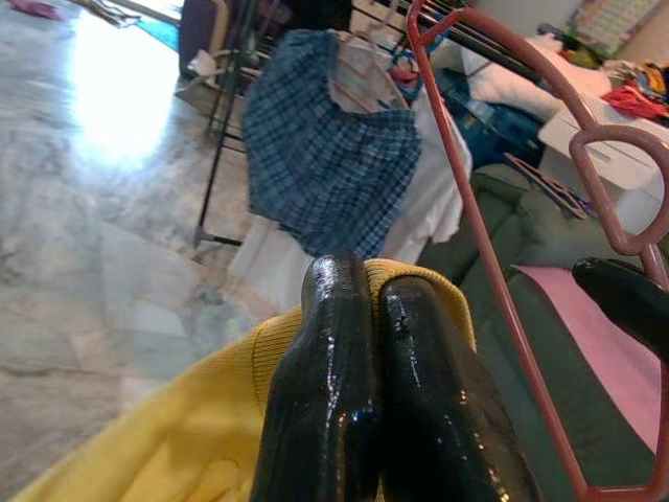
estimated depth of the surface at [116, 466] - 11.8 cm
estimated depth of the surface at [56, 215] - 113.0 cm
estimated depth of the surface at [70, 331] - 90.7 cm
estimated depth of the surface at [104, 244] - 112.6 cm
estimated depth of the surface at [205, 257] - 125.3 cm
estimated depth of the surface at [376, 290] - 8.5 cm
straight-line distance the surface at [132, 163] to the surface at [205, 257] - 49.0 cm
the surface at [132, 163] depth (from camera) - 145.2 cm
